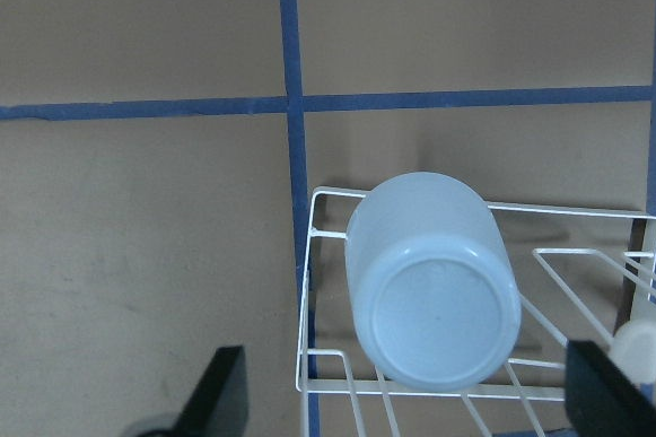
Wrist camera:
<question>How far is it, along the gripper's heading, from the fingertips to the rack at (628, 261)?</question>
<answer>0.177 m</answer>
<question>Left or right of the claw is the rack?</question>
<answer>Right</answer>
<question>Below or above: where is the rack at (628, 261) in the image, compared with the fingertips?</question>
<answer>Above</answer>
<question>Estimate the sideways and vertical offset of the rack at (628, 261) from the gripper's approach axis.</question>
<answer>0.158 m right, then 0.023 m down</answer>
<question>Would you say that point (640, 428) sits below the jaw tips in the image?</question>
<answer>Yes</answer>
